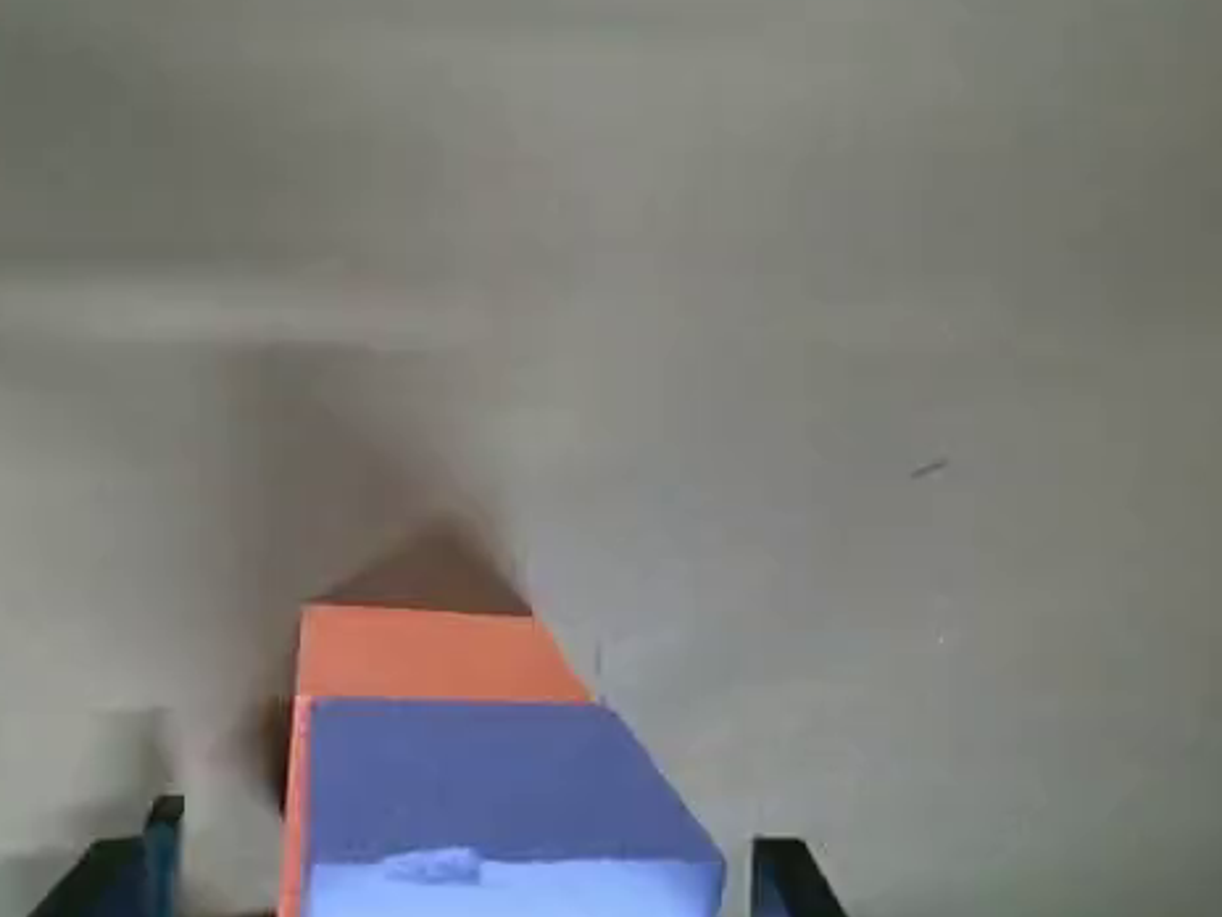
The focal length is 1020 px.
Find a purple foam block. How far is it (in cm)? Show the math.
Position in the image: (514, 886)
Edges: (306, 909), (717, 909)
Span in the image = 717 - 306 = 411 px
True span ≈ 5.5 cm
Depth = focal length * true span / span in the image = 1020 * 5.5 / 411 = 13.6 cm
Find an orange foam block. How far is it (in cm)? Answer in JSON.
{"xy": [367, 654], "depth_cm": 21.8}
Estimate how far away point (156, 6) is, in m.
0.223
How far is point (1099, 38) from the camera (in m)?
0.266
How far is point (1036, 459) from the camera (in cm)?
28.4
